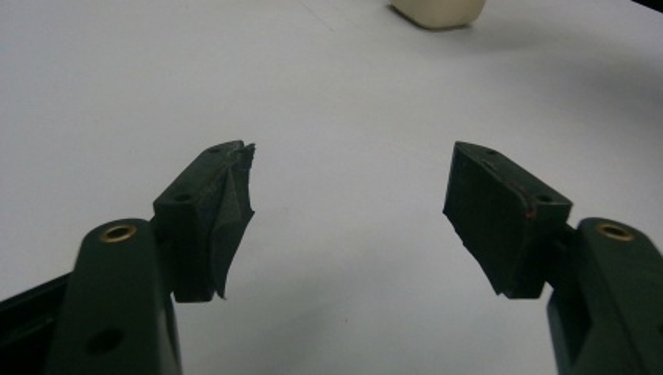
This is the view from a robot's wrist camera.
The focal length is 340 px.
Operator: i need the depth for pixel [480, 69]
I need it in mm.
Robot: Its depth is about 296 mm.
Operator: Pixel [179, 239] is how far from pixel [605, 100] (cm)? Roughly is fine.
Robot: Best guess: 36 cm.
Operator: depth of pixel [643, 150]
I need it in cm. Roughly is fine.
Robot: Approximately 24 cm.
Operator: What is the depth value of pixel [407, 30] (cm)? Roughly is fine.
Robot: I'd estimate 33 cm.
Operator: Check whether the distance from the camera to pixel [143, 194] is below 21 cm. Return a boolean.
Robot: True
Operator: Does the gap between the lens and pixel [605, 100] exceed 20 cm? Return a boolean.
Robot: True
